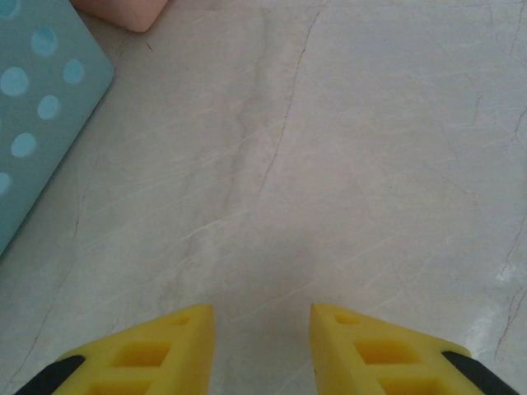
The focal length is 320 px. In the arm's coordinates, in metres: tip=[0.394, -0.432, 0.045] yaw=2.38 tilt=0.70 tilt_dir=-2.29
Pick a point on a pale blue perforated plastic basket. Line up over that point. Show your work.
Pale blue perforated plastic basket: at (55, 70)
Spot straight below the gripper: (263, 313)
Error right in the image: about -0.063 m
Error up in the image: about 0.075 m
Image right, in the arm's axes = (cos(yaw), sin(yaw)) = (cos(2.38), sin(2.38)) = (-0.724, 0.690)
Image up, in the arm's axes = (-sin(yaw), cos(yaw)) = (-0.690, -0.724)
Move = error right * image right + error up * image up = -0.063 * (-0.724, 0.690) + 0.075 * (-0.690, -0.724) = (-0.006, -0.098) m
Goal = tip + move = (0.394, -0.432) + (-0.006, -0.098) = (0.388, -0.530) m
Distance to move = sqrt((-0.006)^2 + (-0.098)^2) = 0.098 m
Lined up already (within 0.02 m)? 0.098 >= 0.02, so no
